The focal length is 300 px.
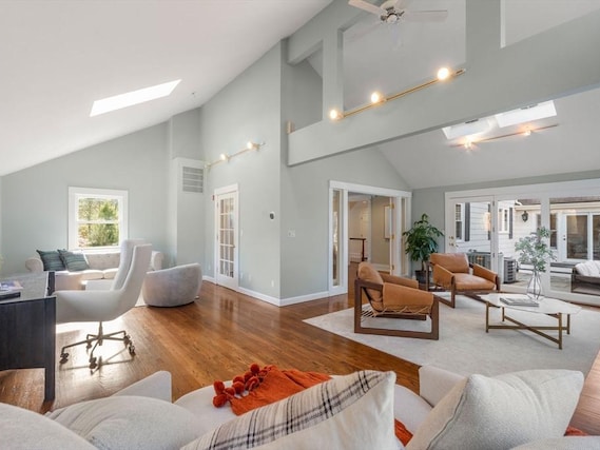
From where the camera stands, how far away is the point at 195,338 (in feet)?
10.7

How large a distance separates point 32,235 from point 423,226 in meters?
8.29

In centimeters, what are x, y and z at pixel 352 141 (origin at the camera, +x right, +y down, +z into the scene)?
(65, -103, 366)

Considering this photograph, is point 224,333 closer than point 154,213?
Yes

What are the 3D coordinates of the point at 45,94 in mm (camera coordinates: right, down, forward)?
(-2393, -1231, 2749)

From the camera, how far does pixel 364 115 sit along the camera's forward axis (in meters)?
3.51

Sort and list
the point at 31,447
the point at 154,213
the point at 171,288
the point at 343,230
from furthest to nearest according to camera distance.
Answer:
the point at 154,213 > the point at 343,230 > the point at 171,288 > the point at 31,447

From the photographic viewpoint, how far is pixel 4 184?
17.9ft

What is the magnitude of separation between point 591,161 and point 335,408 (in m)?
6.32

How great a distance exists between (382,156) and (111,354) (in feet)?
19.5

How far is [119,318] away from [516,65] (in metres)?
5.14

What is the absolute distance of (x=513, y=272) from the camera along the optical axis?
20.2 ft

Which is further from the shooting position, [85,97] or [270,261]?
[270,261]

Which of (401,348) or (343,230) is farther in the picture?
(343,230)

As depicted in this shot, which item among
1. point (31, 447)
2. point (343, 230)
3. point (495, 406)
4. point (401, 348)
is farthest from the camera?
point (343, 230)

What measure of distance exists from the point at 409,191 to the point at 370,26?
4.84 metres

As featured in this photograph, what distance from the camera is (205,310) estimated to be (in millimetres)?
4419

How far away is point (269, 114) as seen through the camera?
5.01m

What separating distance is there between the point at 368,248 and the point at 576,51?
294 inches

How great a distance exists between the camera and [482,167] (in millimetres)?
5814

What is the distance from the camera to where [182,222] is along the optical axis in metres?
6.69

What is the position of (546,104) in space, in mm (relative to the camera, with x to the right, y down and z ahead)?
(3599, -1757, 4388)

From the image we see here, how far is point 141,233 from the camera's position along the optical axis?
6.95 meters
